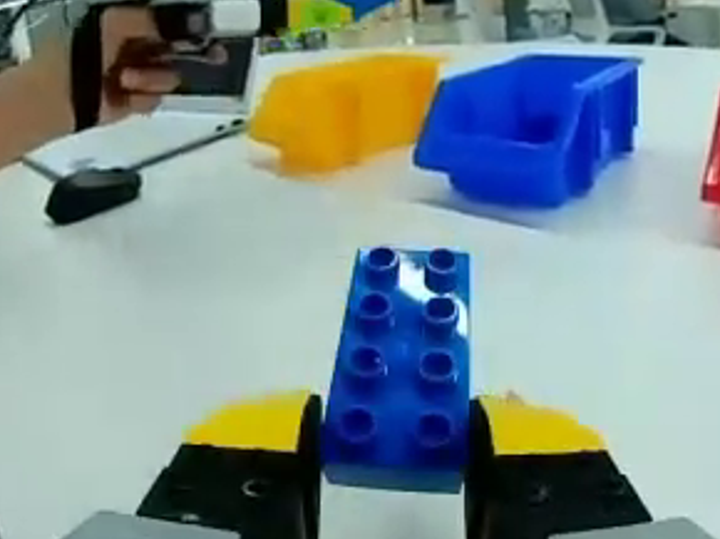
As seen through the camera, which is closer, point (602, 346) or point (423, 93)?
point (602, 346)

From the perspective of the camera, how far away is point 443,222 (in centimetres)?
33.5

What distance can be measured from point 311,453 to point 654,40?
8.710ft

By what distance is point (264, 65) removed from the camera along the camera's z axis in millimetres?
1346

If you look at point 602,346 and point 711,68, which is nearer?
point 602,346

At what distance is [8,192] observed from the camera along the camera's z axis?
1.829ft

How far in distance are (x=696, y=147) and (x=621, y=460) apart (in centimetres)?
33.6

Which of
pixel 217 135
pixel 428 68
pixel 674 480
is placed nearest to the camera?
pixel 674 480

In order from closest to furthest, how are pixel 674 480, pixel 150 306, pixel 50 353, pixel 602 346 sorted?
pixel 674 480
pixel 602 346
pixel 50 353
pixel 150 306

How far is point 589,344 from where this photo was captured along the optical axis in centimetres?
20.8

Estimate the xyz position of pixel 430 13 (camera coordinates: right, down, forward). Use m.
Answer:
(0.646, -2.332, 4.356)

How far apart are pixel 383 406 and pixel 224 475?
3.8 cm

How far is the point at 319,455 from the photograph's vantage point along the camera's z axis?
10.3cm

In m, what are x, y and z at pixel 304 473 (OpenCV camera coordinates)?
(-0.010, 0.037, 0.089)

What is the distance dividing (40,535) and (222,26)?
286 mm

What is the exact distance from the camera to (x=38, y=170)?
61.5cm

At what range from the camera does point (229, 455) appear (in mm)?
88

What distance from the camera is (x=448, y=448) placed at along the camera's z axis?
0.101 meters

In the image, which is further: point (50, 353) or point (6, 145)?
point (6, 145)

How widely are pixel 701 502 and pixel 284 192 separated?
368 mm

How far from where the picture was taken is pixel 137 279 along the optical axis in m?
0.321

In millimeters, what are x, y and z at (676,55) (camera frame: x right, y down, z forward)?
(555, -346, 733)

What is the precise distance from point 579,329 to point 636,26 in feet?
8.219
